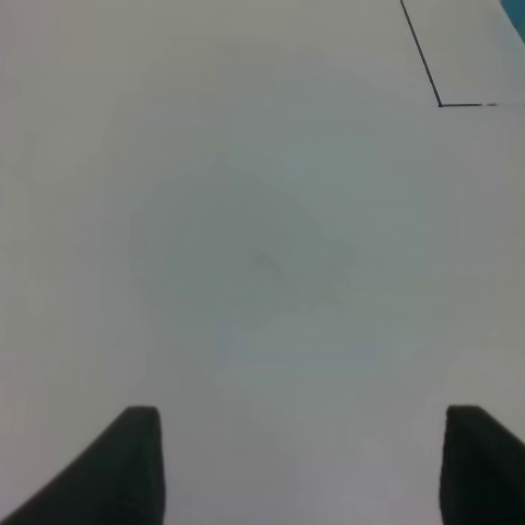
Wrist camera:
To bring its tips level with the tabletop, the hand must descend 8.8 inches.
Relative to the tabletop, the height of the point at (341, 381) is 0.0 inches.
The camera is 13.4 inches above the tabletop.
